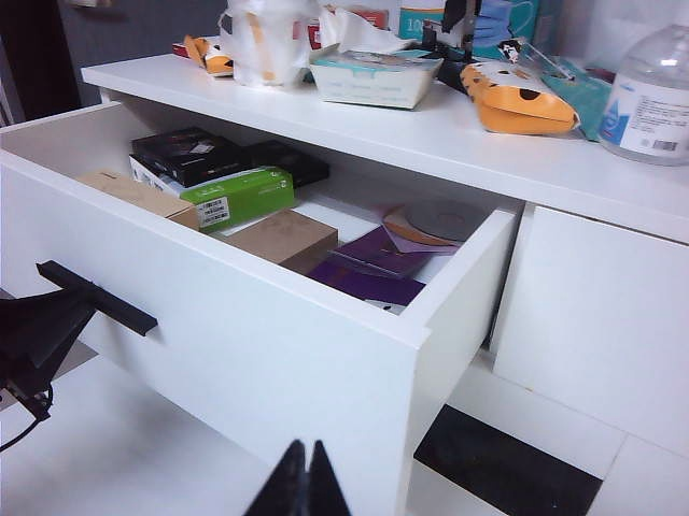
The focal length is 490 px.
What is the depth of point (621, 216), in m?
0.359
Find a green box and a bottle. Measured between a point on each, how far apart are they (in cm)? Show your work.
Green box: pixel (242, 197), depth ~ 58.7 cm
Bottle: pixel (650, 97), depth ~ 39.6 cm
Offset across the image ~ 37.6 cm
Depth offset = 58.7 - 39.6 = 19.1 cm
Straight-line distance = sqrt(offset across the image**2 + depth offset**2) = sqrt(37.6**2 + 19.1**2) = 42.2 cm
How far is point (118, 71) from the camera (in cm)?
62.9
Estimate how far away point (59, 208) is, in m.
0.411
